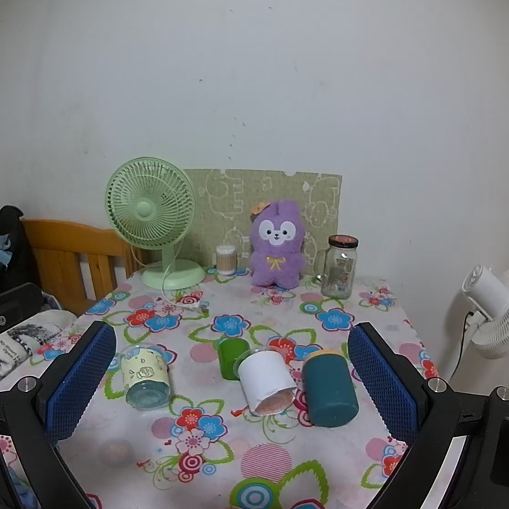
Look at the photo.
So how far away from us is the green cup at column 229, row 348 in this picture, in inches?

Maybe 15.6in.

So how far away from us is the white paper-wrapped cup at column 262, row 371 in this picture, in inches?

Maybe 13.0in.

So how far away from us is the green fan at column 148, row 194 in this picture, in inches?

Maybe 23.1in.

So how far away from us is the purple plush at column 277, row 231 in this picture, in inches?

Maybe 27.0in.

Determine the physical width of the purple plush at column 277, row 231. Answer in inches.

It's about 4.9in across.

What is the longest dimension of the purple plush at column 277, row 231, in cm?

That's around 21.6cm.

